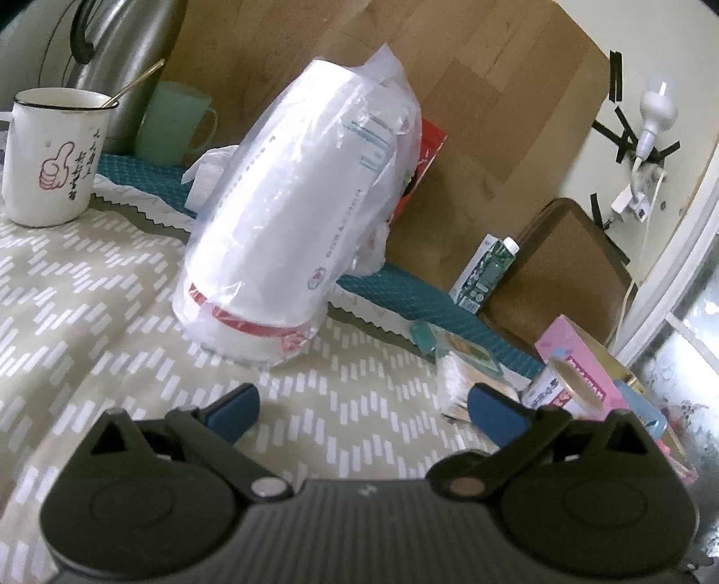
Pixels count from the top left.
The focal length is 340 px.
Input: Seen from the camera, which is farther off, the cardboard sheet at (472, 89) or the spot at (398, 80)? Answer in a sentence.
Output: Between the spot at (398, 80) and the cardboard sheet at (472, 89), the one that lies farther from the camera is the cardboard sheet at (472, 89).
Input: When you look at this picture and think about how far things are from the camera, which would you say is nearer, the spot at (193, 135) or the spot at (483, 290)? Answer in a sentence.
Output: The nearer to the camera, of the spot at (193, 135) and the spot at (483, 290), is the spot at (193, 135).
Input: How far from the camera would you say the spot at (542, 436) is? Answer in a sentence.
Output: Looking through the camera, the spot at (542, 436) is about 76mm away.
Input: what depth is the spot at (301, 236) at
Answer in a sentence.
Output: The distance between the camera and the spot at (301, 236) comes out to 144mm.
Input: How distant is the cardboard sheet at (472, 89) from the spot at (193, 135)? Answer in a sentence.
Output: The distance from the spot at (193, 135) to the cardboard sheet at (472, 89) is 384mm.
